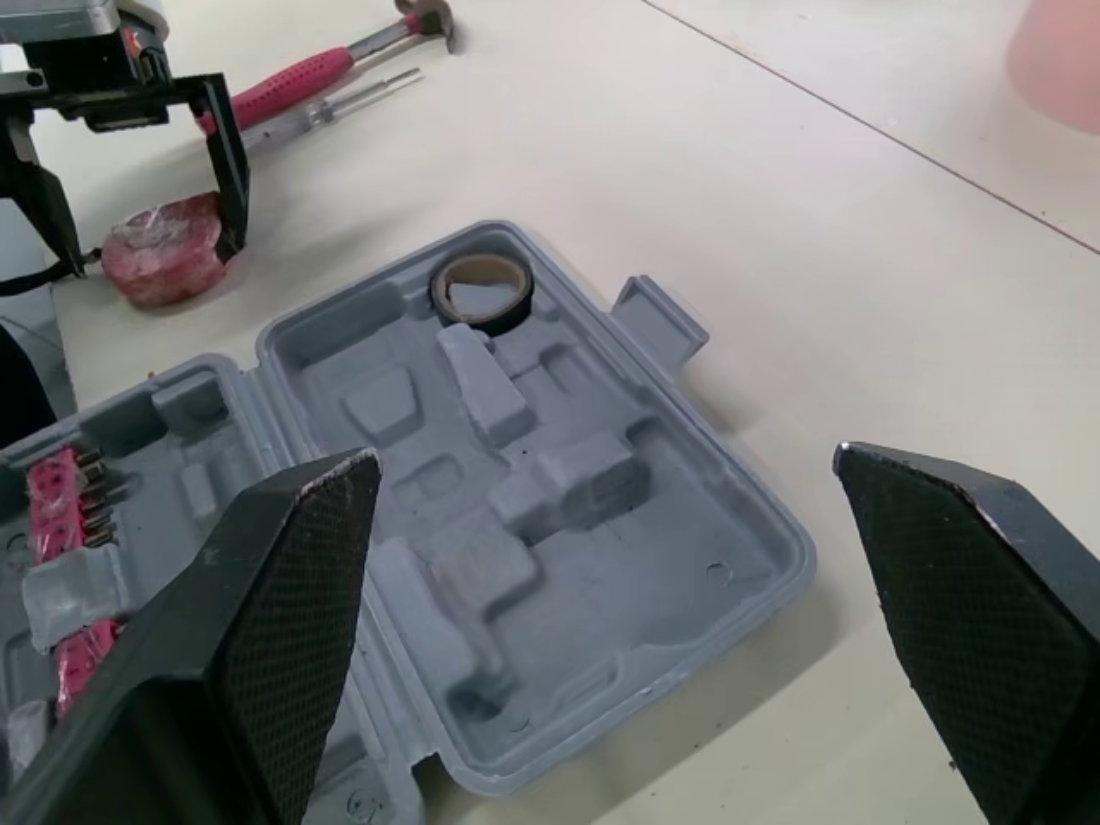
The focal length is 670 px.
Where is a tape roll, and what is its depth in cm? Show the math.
Pixel: (475, 270)
Edge pixels: (430, 295), (531, 295)
Size in the image = 531 - 430 = 101 px
Real size ≈ 4.3 cm
Distance = focal length * real size / size in the image = 670 * 4.3 / 101 = 28.5 cm
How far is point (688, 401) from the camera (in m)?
0.224
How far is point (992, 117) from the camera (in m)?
0.325
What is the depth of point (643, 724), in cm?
18.1
